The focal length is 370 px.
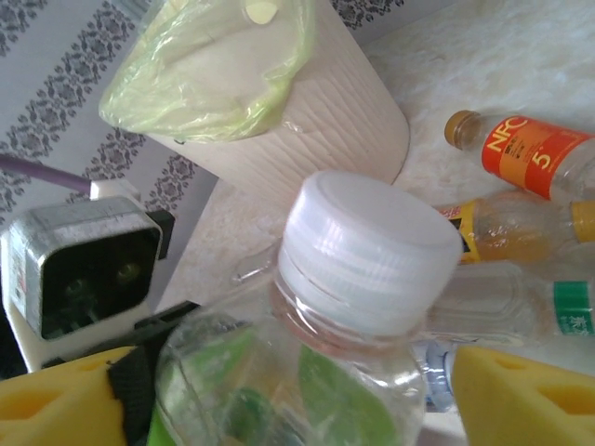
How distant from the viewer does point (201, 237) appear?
2.516ft

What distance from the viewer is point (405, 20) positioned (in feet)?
1.984

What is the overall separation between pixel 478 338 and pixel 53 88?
807 millimetres

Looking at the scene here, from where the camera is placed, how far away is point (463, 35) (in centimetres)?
50.4

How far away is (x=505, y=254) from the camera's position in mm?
288

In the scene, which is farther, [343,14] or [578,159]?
[343,14]

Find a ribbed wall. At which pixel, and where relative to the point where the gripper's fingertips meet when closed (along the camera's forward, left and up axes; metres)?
(316,130), offset (0.277, -0.018, 0.133)

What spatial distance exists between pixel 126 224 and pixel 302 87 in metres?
0.256

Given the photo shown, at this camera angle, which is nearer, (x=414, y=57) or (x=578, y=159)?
(x=578, y=159)

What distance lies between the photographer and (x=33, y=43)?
2.189ft

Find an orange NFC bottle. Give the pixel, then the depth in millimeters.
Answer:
(530, 153), 290 millimeters

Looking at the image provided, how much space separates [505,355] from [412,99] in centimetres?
49.0

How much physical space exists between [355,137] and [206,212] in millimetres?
490

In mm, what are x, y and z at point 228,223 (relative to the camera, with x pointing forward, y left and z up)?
(714, 135, 7)

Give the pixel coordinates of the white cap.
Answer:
(367, 252)

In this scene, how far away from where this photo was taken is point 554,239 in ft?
0.906

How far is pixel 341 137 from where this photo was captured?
1.275ft

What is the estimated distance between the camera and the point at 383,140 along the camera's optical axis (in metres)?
0.429

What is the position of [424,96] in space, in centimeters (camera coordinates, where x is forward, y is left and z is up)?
(50.0, -17.4, 18.0)

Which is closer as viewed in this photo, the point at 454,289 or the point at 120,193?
the point at 120,193
